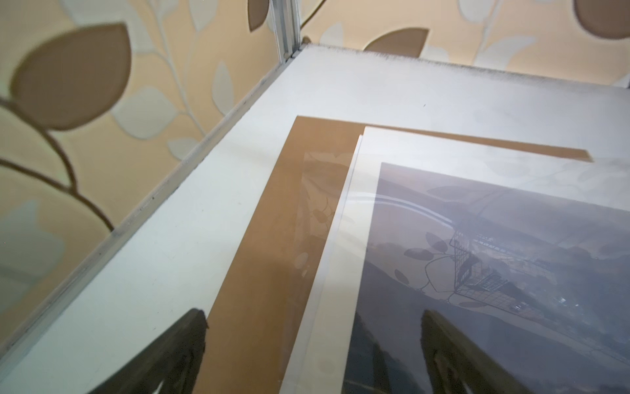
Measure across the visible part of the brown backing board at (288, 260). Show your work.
Real size ≈ 6.8 cm
Endpoints: (240, 243), (316, 270)
Size in pixels = sqrt((316 - 240)^2 + (270 - 243)^2) = 81 px
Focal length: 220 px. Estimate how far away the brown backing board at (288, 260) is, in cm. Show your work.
Depth = focal length * real size / size in pixels = 220 * 6.8 / 81 = 18.5 cm
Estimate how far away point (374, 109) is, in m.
0.28
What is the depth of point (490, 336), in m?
0.14
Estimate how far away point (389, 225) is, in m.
0.19
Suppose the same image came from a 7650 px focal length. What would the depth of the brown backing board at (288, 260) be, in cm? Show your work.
Depth = focal length * real size / size in pixels = 7650 * 6.8 / 81 = 642.2 cm
